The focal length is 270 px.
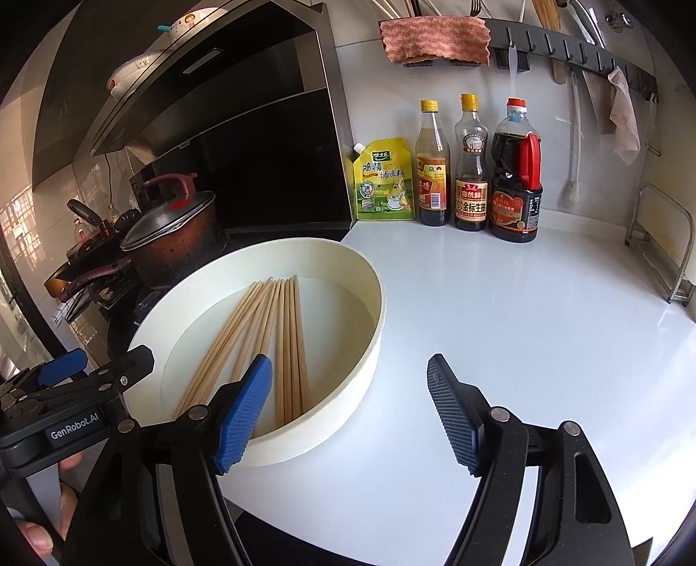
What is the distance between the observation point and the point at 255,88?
0.409m

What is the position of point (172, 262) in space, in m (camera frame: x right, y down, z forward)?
(-0.267, -0.052, 0.339)

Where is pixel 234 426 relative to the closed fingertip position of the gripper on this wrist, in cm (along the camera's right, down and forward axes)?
(-3.7, 0.3, -5.9)

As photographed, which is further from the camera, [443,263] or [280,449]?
[443,263]

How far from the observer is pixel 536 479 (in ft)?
0.454

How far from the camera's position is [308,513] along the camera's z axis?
15.7cm

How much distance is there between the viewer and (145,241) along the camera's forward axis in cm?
30.1

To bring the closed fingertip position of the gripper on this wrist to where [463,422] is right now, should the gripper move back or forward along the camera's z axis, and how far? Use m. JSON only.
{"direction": "back", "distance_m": 0.057}

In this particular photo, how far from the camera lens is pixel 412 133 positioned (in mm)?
457

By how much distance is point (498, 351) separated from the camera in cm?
25.0

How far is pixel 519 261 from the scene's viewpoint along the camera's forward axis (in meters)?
0.370

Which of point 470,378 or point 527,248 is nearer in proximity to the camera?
point 470,378

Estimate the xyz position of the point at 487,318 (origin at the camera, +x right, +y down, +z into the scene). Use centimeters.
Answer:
(16.6, 2.5, 29.2)

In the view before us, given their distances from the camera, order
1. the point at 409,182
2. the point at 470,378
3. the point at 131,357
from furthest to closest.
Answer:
the point at 409,182, the point at 470,378, the point at 131,357

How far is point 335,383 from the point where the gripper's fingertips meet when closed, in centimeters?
10.9

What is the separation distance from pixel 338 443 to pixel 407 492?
0.074 metres

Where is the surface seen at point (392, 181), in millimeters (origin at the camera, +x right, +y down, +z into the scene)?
(88, -239, 513)

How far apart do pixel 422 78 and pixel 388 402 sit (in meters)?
0.547

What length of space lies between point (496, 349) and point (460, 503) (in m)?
0.166

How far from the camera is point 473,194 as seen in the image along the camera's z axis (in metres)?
0.415

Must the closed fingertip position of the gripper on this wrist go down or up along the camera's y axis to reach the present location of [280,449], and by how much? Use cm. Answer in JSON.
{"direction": "down", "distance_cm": 6.5}

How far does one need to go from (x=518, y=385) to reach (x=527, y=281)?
7.26 inches

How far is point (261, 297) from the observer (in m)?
0.349

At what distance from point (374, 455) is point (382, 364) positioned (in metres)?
0.099

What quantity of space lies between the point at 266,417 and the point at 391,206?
1.513 feet

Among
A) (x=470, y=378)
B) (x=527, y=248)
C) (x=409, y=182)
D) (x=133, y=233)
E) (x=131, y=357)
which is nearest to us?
(x=131, y=357)
